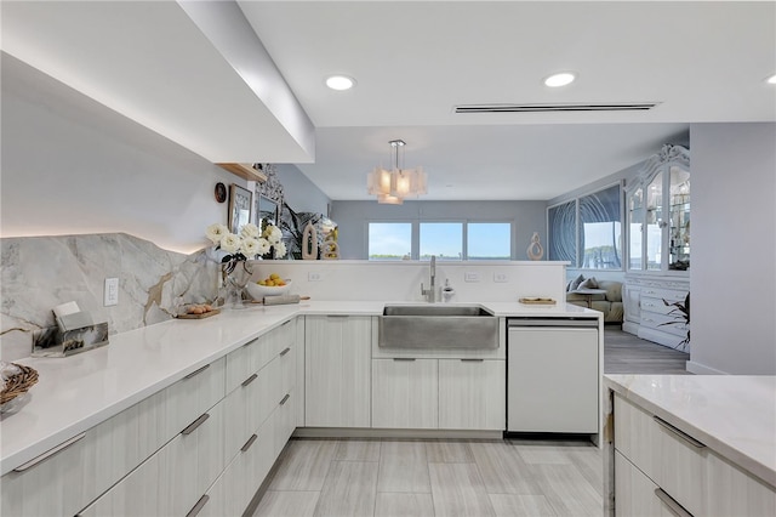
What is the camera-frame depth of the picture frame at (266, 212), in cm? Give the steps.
Edge pixels: (261, 194), (262, 230)
Physical span across the view ~ 40.0 cm
Apparent span = sqrt((262 - 261)**2 + (230 - 194)**2) = 36 px
Focal length ~ 360 px
Depth = focal length * physical span / apparent span = 360 * 40.0 / 36 = 400.0 cm
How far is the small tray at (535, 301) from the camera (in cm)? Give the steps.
Edge pixels: (518, 301), (556, 301)
Physical span across the view ~ 28.8 cm
Apparent span = 556 - 518 = 38 px
Depth = focal length * physical span / apparent span = 360 * 28.8 / 38 = 272.8 cm
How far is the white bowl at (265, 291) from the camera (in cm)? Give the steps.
Edge pixels: (245, 289), (290, 289)
Physical span across the view ~ 31.9 cm
Apparent span = 290 - 245 = 45 px
Depth = focal length * physical span / apparent span = 360 * 31.9 / 45 = 255.2 cm
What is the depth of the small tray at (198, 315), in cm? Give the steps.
Edge pixels: (176, 317), (220, 312)
Physical span across the view ~ 24.0 cm
Apparent span = sqrt((220 - 176)**2 + (317 - 312)**2) = 44 px
Depth = focal length * physical span / apparent span = 360 * 24.0 / 44 = 196.4 cm
